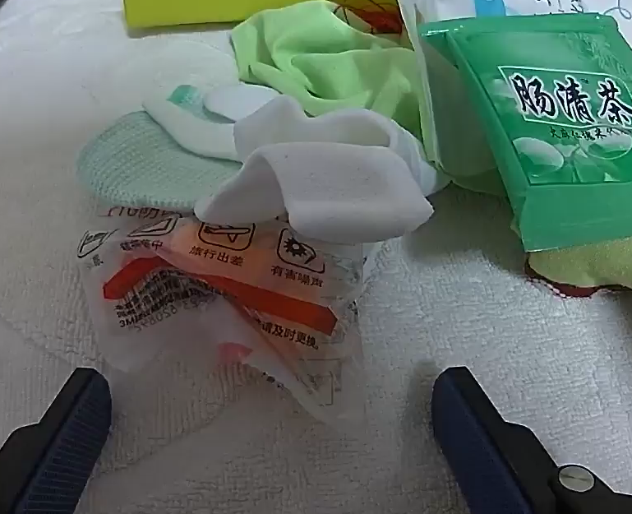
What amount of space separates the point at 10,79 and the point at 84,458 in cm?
17.8

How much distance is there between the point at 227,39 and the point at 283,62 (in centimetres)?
4.8

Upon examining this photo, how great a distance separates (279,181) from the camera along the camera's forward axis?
3.25 inches

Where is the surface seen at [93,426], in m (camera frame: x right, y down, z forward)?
(-0.047, 0.037, 0.098)

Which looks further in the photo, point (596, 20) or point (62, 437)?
point (596, 20)

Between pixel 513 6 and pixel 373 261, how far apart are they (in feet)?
0.31

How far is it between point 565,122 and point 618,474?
0.301 feet

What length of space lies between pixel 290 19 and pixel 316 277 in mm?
114

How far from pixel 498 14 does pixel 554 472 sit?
0.422 ft

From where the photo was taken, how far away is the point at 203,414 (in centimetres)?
11.2

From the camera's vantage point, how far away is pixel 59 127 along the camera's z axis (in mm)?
168

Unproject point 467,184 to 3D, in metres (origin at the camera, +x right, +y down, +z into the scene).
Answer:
(0.042, -0.020, 0.136)

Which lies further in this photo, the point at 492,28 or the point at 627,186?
the point at 492,28

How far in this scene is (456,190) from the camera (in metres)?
0.16

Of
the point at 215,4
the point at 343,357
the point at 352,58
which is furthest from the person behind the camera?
the point at 215,4

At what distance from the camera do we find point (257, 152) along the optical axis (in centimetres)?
8.5

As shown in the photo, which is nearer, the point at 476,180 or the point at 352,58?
the point at 476,180

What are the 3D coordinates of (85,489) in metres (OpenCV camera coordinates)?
(-0.051, 0.054, 0.098)

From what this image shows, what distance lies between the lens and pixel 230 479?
0.10 metres

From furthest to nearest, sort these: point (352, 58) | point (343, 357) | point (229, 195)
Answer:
point (352, 58), point (343, 357), point (229, 195)

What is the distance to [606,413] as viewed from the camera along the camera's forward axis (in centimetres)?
11.8

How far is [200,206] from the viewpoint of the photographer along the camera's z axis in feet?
0.36

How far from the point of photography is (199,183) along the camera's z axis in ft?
0.41
